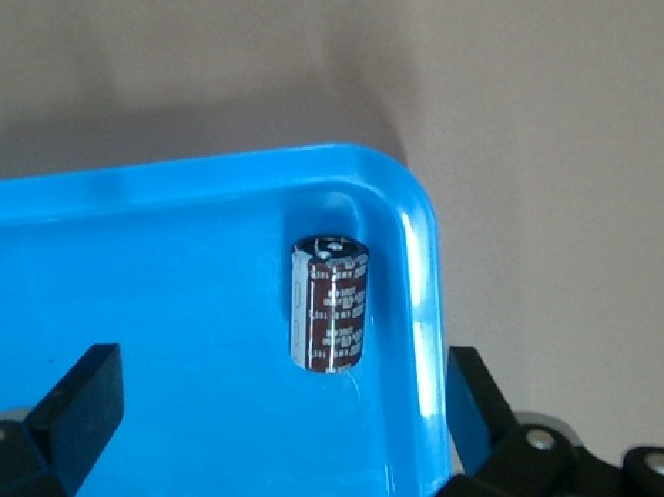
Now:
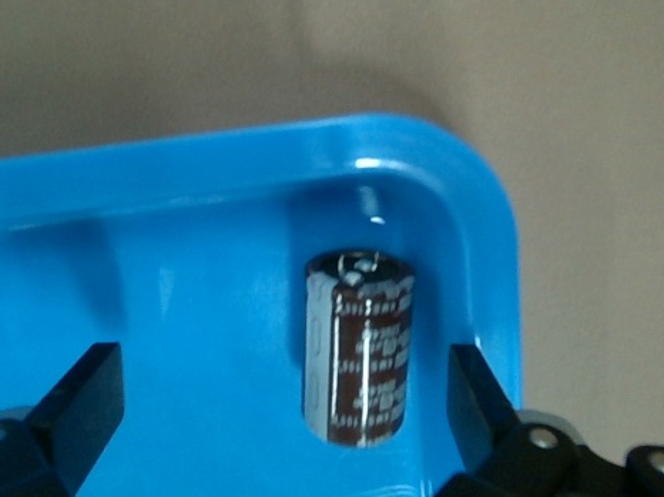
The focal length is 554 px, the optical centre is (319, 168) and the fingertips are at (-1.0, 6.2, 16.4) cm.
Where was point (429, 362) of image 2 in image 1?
[381, 317]
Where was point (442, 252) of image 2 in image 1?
[387, 238]
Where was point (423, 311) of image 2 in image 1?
[377, 281]
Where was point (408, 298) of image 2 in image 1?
[362, 268]
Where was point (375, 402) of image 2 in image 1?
[338, 341]
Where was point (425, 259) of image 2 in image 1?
[377, 244]
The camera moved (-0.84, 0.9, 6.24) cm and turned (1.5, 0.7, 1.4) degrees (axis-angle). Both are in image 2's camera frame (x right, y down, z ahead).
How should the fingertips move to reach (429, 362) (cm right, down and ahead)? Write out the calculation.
In image 1: (381, 317)
Lens distortion: small
Without the rotation = (381, 317) rotated by (-1.5, -0.7, -1.4) degrees = (378, 331)
Disparity in x = 378 − 429 = -51 px
Pixels from centre = 378 − 319 = 59 px
Depth = (focal length × move right − pixels from centre × move ahead) / disparity = (554 × (-0.84) − 59 × 6.24) / (-51) = (-465.36 − 368.16) / (-51) = -833.52 / (-51) = 16.3 cm
Right of the camera = (x − centre x) × depth / focal length = (429 − 319) × 16.3 / 554 = 3.2 cm
Down from the camera = (y − centre y) × depth / focal length = (362 − 168) × 16.3 / 554 = 5.7 cm
Offset = (right, down, depth) − fingertips = (3.2, 5.7, 16.3) − (-1.0, 6.2, 16.4) = (4.2, -0.5, -0.1) cm
Between the fingers? maybe
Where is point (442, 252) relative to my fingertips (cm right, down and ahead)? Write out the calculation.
In image 1: (387, 238)
Lens distortion: small
Without the rotation = (387, 238) rotated by (-1.5, -0.7, -1.4) degrees = (382, 251)
Disparity in x = 382 − 442 = -60 px
Pixels from centre = 382 − 319 = 63 px
Depth = (focal length × move right − pixels from centre × move ahead) / disparity = (554 × (-0.84) − 63 × 6.24) / (-60) = (-465.36 − 393.12) / (-60) = -858.48 / (-60) = 14.3 cm
Right of the camera = (x − centre x) × depth / focal length = (442 − 319) × 14.3 / 554 = 3.2 cm
Down from the camera = (y − centre y) × depth / focal length = (252 − 168) × 14.3 / 554 = 2.2 cm
Offset = (right, down, depth) − fingertips = (3.2, 2.2, 14.3) − (-1.0, 6.2, 16.4) = (4.2, -4.0, -2.1) cm
Between the fingers? no
